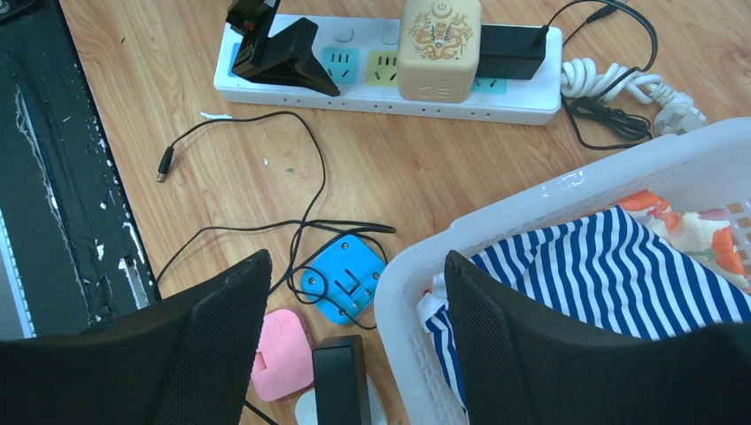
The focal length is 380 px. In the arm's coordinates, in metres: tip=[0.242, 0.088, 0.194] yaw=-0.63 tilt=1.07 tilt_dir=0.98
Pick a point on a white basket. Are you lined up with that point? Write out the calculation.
White basket: at (692, 166)
Spot straight below the gripper: (377, 274)
Gap right in the picture ~ 0.196 m
Gap up in the picture ~ 0.062 m
Picture right, in the arm's axes = (cos(yaw), sin(yaw)) = (cos(-0.63), sin(-0.63)) = (0.808, -0.589)
Picture up, in the arm's axes = (-sin(yaw), cos(yaw)) = (0.589, 0.808)
Move = gap right * picture right + gap up * picture up = 0.196 * (0.808, -0.589) + 0.062 * (0.589, 0.808) = (0.195, -0.065) m
Goal = tip + move = (0.242, 0.088) + (0.195, -0.065) = (0.437, 0.023) m
Distance to move = sqrt(0.195**2 + (-0.065)**2) = 0.206 m
Lined up (within 0.02 m)? 0.206 >= 0.02, so no
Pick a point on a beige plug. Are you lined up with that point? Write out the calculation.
Beige plug: at (439, 33)
Spot straight below the gripper: (377, 274)
Gap right in the picture ~ 0.047 m
Gap up in the picture ~ 0.163 m
Picture right, in the arm's axes = (cos(yaw), sin(yaw)) = (cos(-0.63), sin(-0.63)) = (0.808, -0.589)
Picture up, in the arm's axes = (-sin(yaw), cos(yaw)) = (0.589, 0.808)
Move = gap right * picture right + gap up * picture up = 0.047 * (0.808, -0.589) + 0.163 * (0.589, 0.808) = (0.134, 0.104) m
Goal = tip + move = (0.242, 0.088) + (0.134, 0.104) = (0.376, 0.192) m
Distance to move = sqrt(0.134**2 + 0.104**2) = 0.170 m
Lined up (within 0.02 m)? 0.170 >= 0.02, so no
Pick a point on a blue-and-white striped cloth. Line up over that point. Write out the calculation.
Blue-and-white striped cloth: at (592, 266)
Spot straight below the gripper: (377, 274)
Gap right in the picture ~ 0.148 m
Gap up in the picture ~ 0.004 m
Picture right, in the arm's axes = (cos(yaw), sin(yaw)) = (cos(-0.63), sin(-0.63)) = (0.808, -0.589)
Picture up, in the arm's axes = (-sin(yaw), cos(yaw)) = (0.589, 0.808)
Move = gap right * picture right + gap up * picture up = 0.148 * (0.808, -0.589) + 0.004 * (0.589, 0.808) = (0.122, -0.084) m
Goal = tip + move = (0.242, 0.088) + (0.122, -0.084) = (0.364, 0.004) m
Distance to move = sqrt(0.122**2 + (-0.084)**2) = 0.148 m
Lined up to begin with (within 0.02 m)? 0.148 >= 0.02, so no
